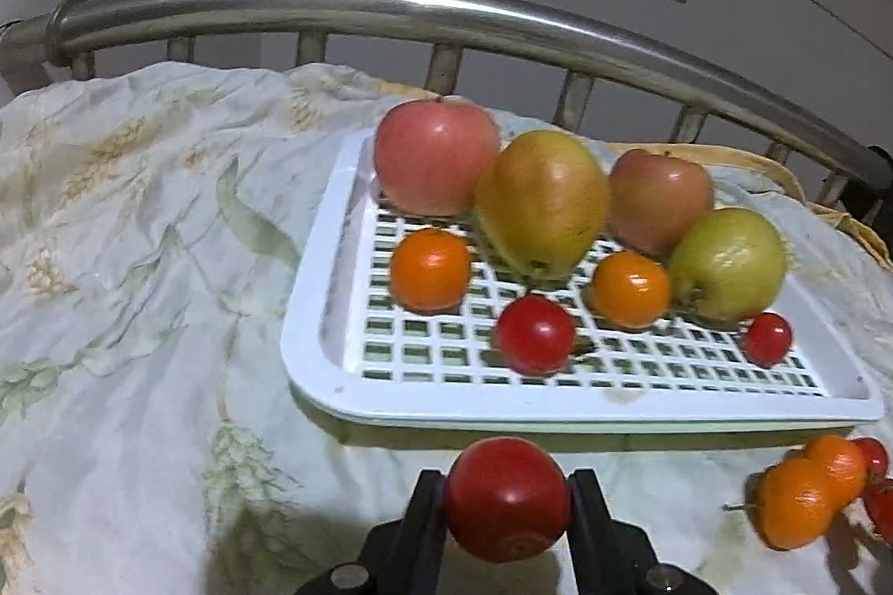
Query: Can I get the width of the large tomato (cm)? Write numbers in words.
Result: Three centimetres.
Query: Need depth of the white slotted tray from the camera. I need it in cm. Write numbers in words.
Result: Fifteen centimetres.
Query: Can you estimate how far the metal rail at x=433, y=8 is from the large tomato at x=506, y=499 (cm)? Write numbers in words.
Result: Forty-four centimetres.
